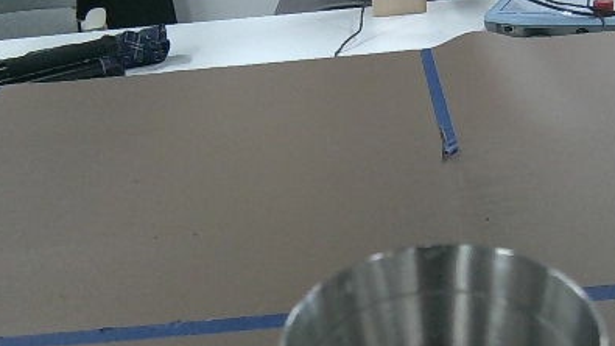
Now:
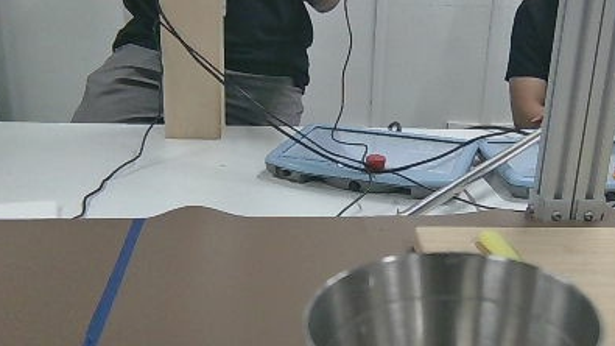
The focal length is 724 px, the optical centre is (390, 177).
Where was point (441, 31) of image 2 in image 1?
out of view
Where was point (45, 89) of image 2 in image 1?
[222, 8]
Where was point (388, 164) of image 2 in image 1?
out of view
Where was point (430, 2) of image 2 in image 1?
out of view
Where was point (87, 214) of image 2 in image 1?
hidden
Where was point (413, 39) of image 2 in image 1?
out of view
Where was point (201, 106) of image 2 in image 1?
out of view
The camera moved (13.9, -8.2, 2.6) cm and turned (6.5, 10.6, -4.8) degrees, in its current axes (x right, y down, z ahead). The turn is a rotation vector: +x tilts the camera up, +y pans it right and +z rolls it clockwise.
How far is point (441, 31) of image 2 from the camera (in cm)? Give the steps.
Match in image 1: out of view, so can't triangulate
Depth: about 259.5 cm
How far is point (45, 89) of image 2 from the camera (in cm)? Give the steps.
Match in image 1: (222, 8)
Lens distortion: small
Without the rotation = (222, 8) rotated by (-6.5, -10.6, 4.8) degrees = (91, 66)
Shift in x = 91 - 45 = 46 px
Pixels from centre = 91 - 390 = -299 px
Depth = (focal length * move right - pixels from centre * move ahead) / shift = (724 * 13.9 - (-299) * 2.6) / 46 = (10063.6 - (-777.4)) / 46 = 10841 / 46 = 235.7 cm
